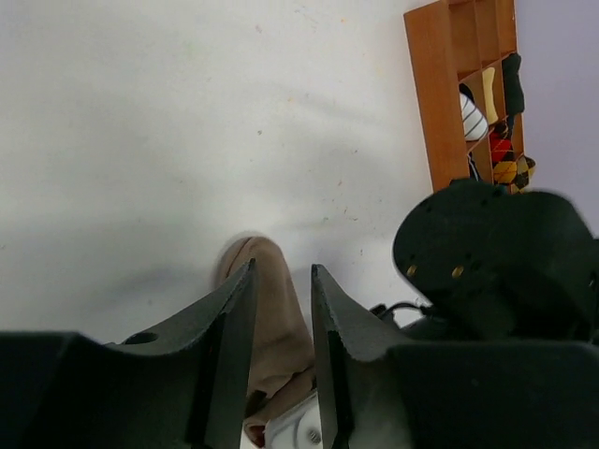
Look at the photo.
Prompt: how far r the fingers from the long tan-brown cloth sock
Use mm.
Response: 169

